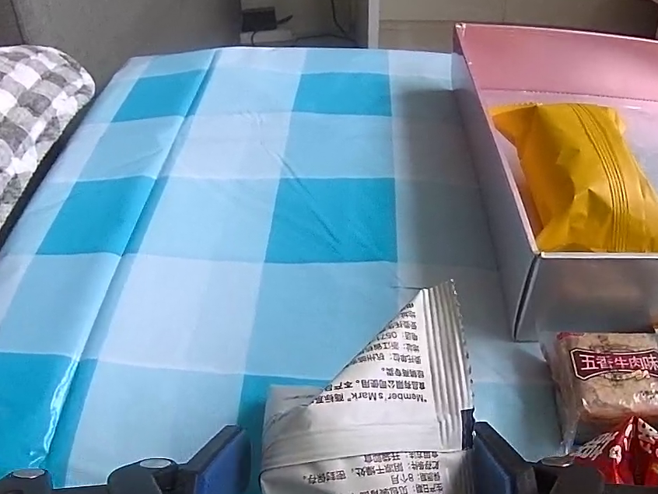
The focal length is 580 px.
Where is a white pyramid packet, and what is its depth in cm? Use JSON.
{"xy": [365, 459], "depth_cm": 12.1}
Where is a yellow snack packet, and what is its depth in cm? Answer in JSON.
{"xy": [594, 199], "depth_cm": 20.7}
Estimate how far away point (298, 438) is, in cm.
12.5
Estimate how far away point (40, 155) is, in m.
0.265
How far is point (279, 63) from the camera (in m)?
0.358
